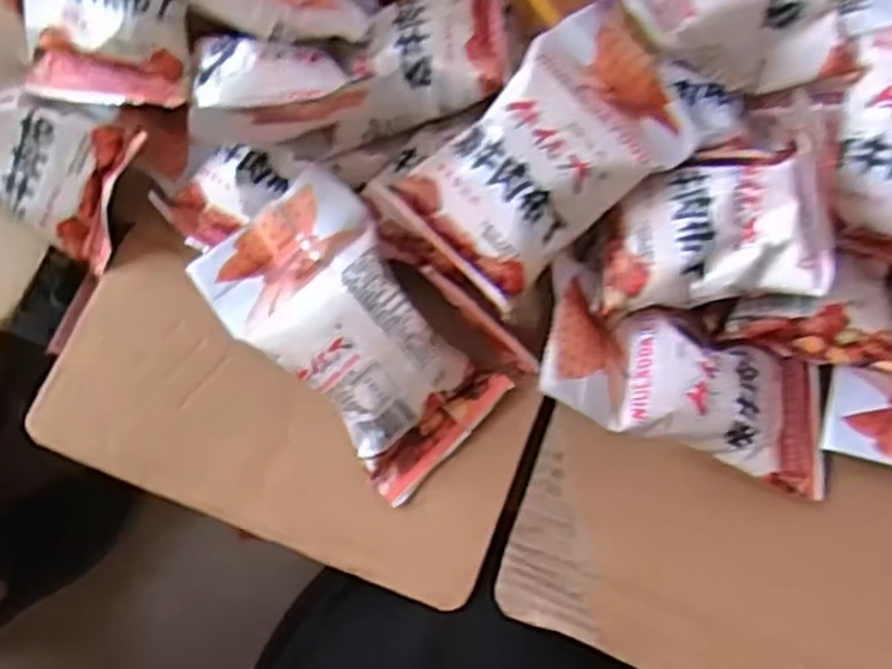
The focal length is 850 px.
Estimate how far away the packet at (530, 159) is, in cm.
35.5
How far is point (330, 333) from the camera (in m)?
0.36
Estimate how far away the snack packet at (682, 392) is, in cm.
37.1
